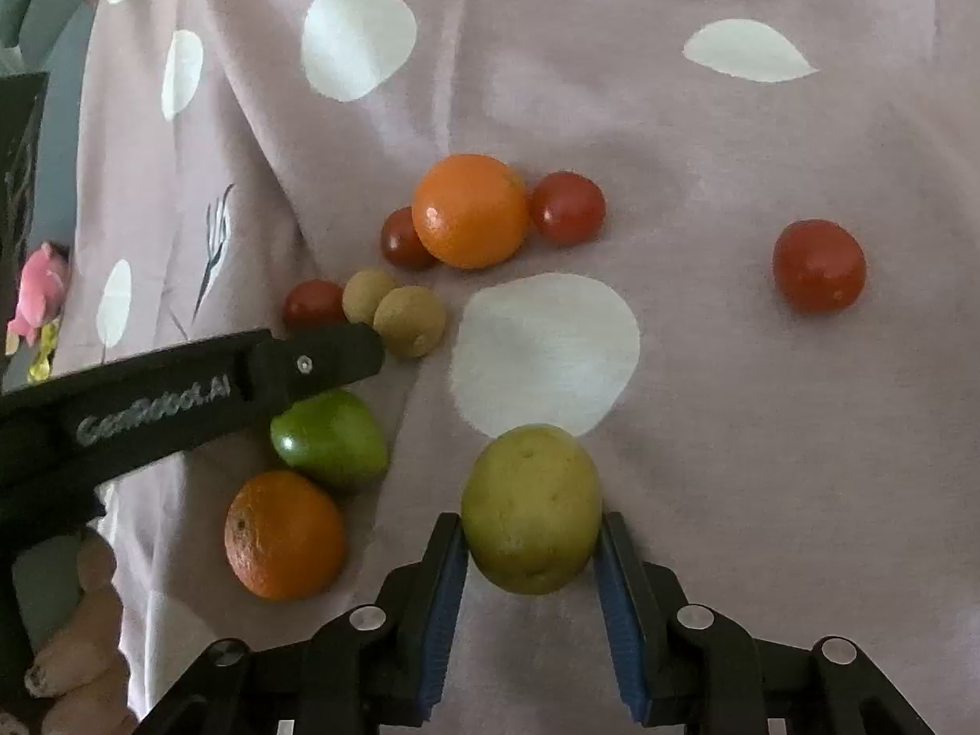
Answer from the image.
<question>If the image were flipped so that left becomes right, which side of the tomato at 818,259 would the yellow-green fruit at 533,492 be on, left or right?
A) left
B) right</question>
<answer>B</answer>
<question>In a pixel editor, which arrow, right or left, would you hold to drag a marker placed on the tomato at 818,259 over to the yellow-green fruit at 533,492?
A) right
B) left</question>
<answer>B</answer>
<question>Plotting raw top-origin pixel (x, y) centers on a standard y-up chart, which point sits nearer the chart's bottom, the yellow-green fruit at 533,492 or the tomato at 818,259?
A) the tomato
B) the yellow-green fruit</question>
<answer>A</answer>
